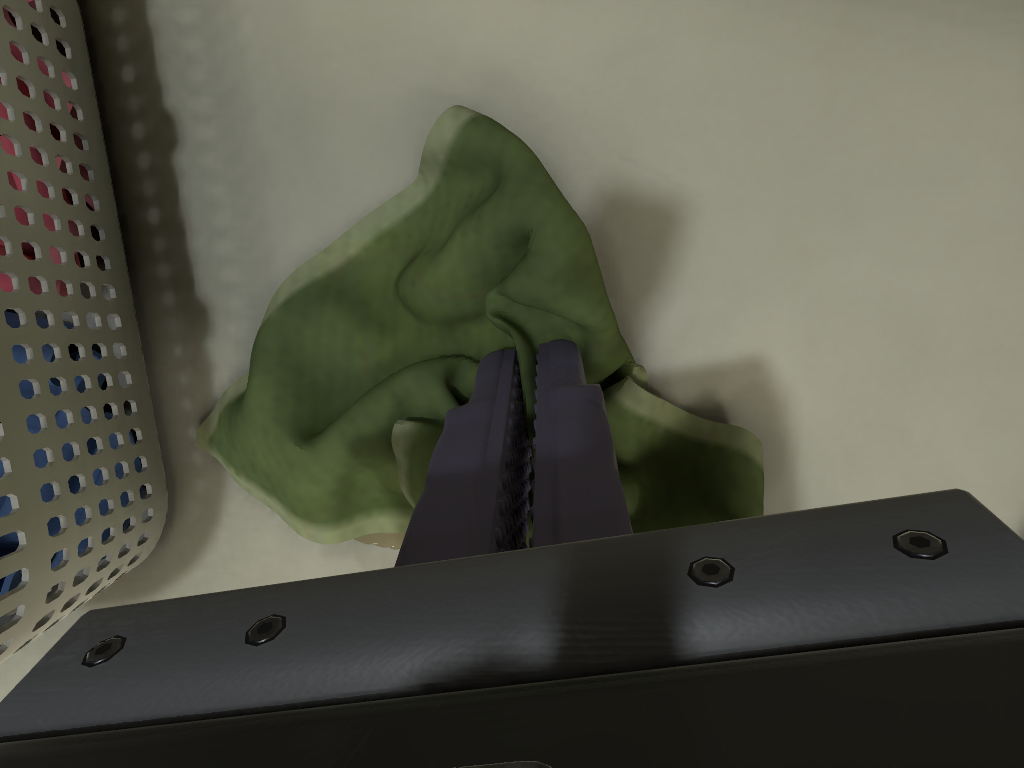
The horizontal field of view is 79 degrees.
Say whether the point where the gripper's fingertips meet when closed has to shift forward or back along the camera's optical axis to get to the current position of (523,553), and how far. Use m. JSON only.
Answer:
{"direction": "back", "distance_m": 0.111}

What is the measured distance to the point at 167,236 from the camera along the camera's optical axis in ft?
0.661

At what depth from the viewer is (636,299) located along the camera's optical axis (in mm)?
186

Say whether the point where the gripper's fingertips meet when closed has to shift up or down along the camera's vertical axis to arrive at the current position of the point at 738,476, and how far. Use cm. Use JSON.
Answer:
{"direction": "down", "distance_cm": 2.5}

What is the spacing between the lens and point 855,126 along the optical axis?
0.173 meters

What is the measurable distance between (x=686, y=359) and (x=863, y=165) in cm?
7.2

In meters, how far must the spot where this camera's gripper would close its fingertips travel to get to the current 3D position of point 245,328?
0.096

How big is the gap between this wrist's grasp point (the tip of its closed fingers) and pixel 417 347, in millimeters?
39

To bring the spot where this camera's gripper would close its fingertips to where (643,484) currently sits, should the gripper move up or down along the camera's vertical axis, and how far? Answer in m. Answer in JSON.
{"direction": "down", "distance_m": 0.029}

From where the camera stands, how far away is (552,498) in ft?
0.340

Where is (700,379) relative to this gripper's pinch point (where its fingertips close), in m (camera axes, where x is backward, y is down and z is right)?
(0.000, -0.001, 0.049)

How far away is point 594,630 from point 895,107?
17.8cm

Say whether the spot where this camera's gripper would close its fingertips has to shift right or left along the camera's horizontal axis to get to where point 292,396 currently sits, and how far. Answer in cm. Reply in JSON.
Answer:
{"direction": "left", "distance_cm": 7.1}

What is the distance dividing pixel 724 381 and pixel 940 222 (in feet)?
0.237

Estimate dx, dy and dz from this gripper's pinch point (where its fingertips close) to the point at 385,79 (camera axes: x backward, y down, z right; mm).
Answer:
(-2, -91, -45)

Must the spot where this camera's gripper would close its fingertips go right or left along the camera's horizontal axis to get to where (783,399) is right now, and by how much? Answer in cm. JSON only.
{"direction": "right", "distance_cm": 7.3}

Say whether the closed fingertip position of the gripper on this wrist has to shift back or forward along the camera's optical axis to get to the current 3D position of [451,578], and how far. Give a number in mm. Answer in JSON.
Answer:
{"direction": "back", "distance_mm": 112}

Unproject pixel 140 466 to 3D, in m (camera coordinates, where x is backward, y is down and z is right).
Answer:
(-0.206, 0.027, -0.122)

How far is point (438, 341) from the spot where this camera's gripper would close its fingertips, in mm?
33

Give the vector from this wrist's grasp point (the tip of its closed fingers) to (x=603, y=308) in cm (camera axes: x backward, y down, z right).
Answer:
(1.7, -2.0, 1.8)
